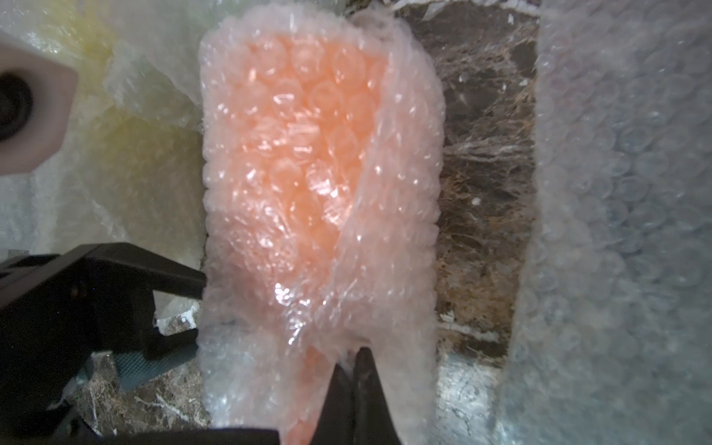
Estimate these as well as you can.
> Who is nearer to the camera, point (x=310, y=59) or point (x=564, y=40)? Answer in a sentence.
Point (x=310, y=59) is nearer.
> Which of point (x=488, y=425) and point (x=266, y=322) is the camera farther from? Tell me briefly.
Point (x=488, y=425), I'd say.
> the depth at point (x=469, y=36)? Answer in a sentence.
I'd estimate 0.134 m.
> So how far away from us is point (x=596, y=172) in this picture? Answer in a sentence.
That's 0.108 m.
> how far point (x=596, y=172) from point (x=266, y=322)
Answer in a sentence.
I get 0.151 m.
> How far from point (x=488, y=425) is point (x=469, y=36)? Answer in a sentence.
They're about 0.186 m apart.
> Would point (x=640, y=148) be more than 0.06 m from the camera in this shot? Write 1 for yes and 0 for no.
1
